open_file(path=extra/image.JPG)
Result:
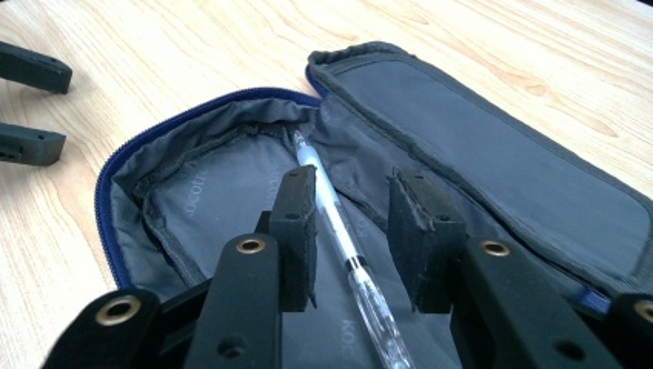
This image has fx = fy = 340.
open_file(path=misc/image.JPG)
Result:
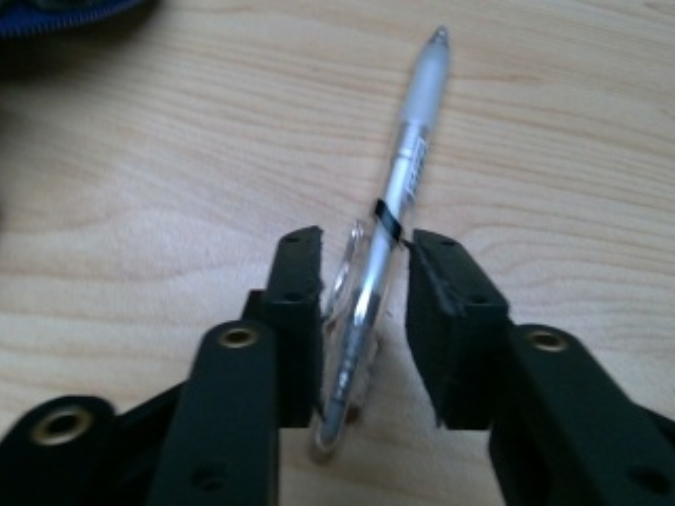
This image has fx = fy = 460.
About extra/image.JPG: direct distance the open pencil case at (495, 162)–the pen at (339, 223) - 9 cm
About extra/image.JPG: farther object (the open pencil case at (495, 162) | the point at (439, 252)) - the open pencil case at (495, 162)
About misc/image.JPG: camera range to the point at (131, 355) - 11 cm
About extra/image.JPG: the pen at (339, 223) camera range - 17 cm
